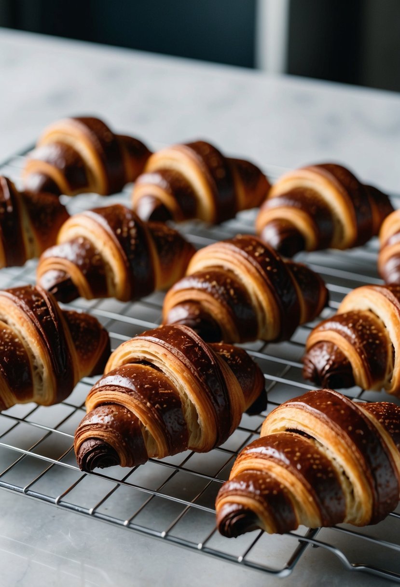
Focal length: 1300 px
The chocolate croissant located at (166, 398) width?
roughly 7.4 centimetres

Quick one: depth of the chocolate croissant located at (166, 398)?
roughly 76.9 centimetres

